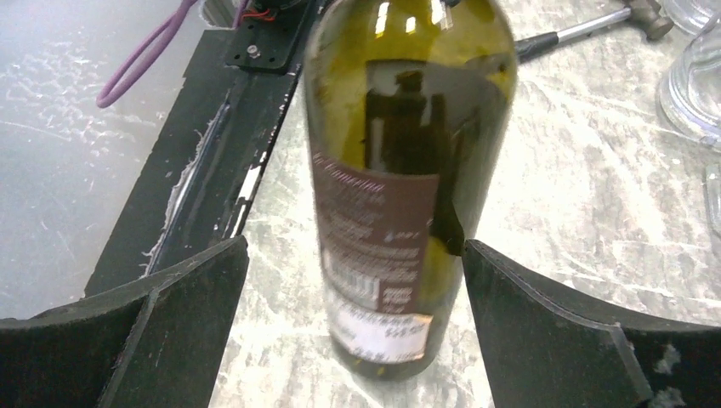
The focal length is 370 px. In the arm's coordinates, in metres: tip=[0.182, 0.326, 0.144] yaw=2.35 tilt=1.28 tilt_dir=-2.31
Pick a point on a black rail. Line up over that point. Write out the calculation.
Black rail: at (212, 153)
Spot straight below the gripper: (352, 248)
Gap right in the image: about -0.164 m
Gap up in the image: about 0.135 m
Image right, in the arm's axes = (cos(yaw), sin(yaw)) = (cos(2.35), sin(2.35)) = (-0.703, 0.711)
Image up, in the arm's axes = (-sin(yaw), cos(yaw)) = (-0.711, -0.703)
Move = gap right * image right + gap up * image up = -0.164 * (-0.703, 0.711) + 0.135 * (-0.711, -0.703) = (0.019, -0.212) m
Goal = tip + move = (0.182, 0.326) + (0.019, -0.212) = (0.201, 0.114) m
Distance to move = sqrt(0.019^2 + (-0.212)^2) = 0.213 m
Lined up already (within 0.02 m)? 0.213 >= 0.02, so no
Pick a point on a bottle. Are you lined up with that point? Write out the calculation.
Bottle: at (400, 187)
Spot straight below the gripper: (352, 248)
Gap right in the image: about 0.022 m
Gap up in the image: about 0.009 m
Image right, in the arm's axes = (cos(yaw), sin(yaw)) = (cos(2.35), sin(2.35)) = (-0.703, 0.711)
Image up, in the arm's axes = (-sin(yaw), cos(yaw)) = (-0.711, -0.703)
Move = gap right * image right + gap up * image up = 0.022 * (-0.703, 0.711) + 0.009 * (-0.711, -0.703) = (-0.022, 0.009) m
Goal = tip + move = (0.182, 0.326) + (-0.022, 0.009) = (0.160, 0.335) m
Distance to move = sqrt((-0.022)^2 + 0.009^2) = 0.024 m
Lined up (within 0.02 m)? 0.024 >= 0.02, so no
